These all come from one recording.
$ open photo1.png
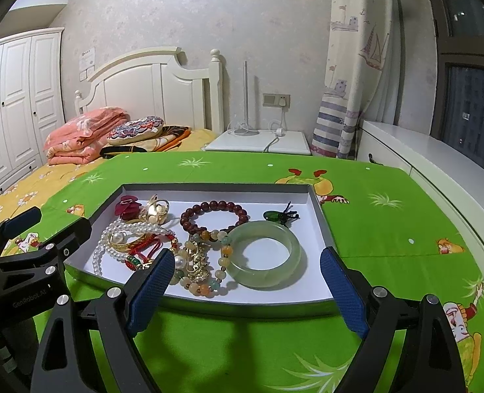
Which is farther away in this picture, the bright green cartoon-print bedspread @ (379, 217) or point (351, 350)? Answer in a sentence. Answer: Looking at the bright green cartoon-print bedspread @ (379, 217) and point (351, 350), the one further back is the bright green cartoon-print bedspread @ (379, 217).
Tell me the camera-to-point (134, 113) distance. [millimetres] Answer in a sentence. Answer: From the lens, point (134, 113) is about 1367 mm away.
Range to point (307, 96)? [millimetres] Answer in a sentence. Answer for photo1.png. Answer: The depth of point (307, 96) is 1137 mm.
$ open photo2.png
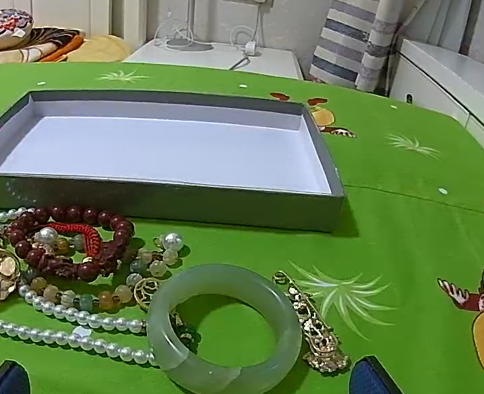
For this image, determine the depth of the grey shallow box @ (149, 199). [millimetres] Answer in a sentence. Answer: The grey shallow box @ (149, 199) has a depth from the camera of 276 mm.
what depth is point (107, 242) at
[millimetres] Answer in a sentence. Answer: Measured from the camera, point (107, 242) is 244 mm away.
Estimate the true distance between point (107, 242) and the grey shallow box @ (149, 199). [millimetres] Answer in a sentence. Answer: The distance separating point (107, 242) and the grey shallow box @ (149, 199) is roughly 46 mm.
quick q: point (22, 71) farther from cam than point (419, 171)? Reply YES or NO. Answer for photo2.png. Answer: YES
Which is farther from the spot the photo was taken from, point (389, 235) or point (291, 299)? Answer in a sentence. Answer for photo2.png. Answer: Of point (389, 235) and point (291, 299), the camera is farther from point (389, 235).
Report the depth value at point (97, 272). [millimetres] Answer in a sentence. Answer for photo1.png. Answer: The distance between the lens and point (97, 272) is 178 mm.
